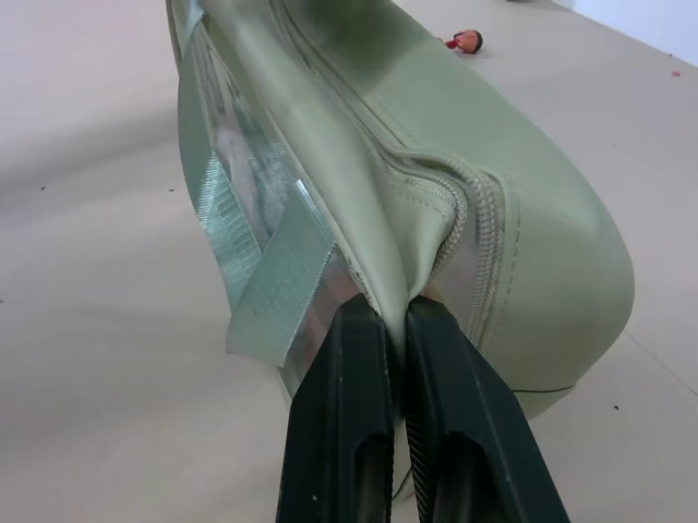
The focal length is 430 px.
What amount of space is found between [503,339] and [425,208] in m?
0.039

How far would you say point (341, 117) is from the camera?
11.2cm

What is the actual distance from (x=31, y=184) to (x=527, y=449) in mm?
372

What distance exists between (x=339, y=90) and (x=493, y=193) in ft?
0.197

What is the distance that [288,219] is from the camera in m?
0.119

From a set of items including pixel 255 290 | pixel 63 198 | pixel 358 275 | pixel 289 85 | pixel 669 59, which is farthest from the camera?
pixel 669 59

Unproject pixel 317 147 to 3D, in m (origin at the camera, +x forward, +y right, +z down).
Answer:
(0.103, -0.006, -0.028)

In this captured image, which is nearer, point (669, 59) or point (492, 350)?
point (492, 350)

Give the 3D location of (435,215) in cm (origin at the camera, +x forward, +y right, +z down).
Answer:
(9.6, 2.0, -1.1)

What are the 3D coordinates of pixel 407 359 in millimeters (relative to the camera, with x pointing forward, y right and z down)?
(78, 11, 18)

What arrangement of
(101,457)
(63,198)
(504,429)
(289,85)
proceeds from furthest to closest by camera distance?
(63,198) > (101,457) > (289,85) > (504,429)

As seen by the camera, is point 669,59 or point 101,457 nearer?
point 101,457

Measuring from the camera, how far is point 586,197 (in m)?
0.118

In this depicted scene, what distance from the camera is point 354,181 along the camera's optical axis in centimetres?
9.7

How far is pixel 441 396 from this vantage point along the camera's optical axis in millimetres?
65

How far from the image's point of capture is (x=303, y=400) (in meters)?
0.066

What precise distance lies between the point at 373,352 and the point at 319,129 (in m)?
0.061

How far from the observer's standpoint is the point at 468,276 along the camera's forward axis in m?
0.099

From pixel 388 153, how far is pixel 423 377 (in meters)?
0.066

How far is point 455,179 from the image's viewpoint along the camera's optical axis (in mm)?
96

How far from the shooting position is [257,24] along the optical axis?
0.126 m

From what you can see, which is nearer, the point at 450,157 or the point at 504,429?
the point at 504,429

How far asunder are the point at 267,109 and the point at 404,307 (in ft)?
0.239
